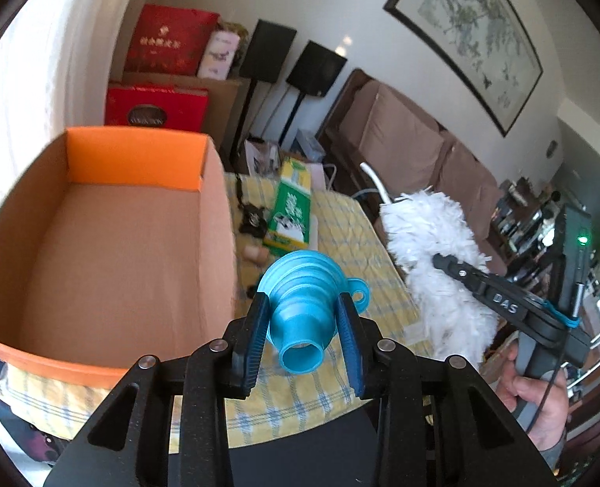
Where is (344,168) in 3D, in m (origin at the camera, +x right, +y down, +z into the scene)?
(0.170, -0.286, 0.886)

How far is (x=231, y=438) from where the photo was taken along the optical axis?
0.159 metres

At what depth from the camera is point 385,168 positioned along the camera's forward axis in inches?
39.66

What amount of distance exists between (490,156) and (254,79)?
7.246ft

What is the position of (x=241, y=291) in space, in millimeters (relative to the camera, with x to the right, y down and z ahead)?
(-68, 57, 274)

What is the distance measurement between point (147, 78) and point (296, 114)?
0.786 meters

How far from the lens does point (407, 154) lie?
1038 millimetres

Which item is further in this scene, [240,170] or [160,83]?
[240,170]

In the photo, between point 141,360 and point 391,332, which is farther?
point 391,332

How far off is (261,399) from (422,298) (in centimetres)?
17.9

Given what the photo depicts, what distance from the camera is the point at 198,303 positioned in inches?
9.32

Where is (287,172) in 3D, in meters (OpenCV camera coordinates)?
(-0.022, -0.126, 0.418)

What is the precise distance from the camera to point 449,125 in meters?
1.318

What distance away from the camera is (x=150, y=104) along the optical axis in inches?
17.93

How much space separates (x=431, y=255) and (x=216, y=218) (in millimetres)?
218

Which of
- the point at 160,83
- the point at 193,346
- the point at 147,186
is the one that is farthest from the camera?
the point at 160,83

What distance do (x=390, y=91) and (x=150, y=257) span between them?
1178 millimetres

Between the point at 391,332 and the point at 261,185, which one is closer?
the point at 391,332

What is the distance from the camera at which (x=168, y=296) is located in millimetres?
226

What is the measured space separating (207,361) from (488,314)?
209 mm

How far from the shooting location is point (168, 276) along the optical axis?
240 mm

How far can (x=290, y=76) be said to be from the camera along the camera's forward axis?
827 mm

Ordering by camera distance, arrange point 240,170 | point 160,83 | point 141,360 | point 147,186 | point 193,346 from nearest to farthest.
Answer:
point 141,360 < point 193,346 < point 147,186 < point 160,83 < point 240,170
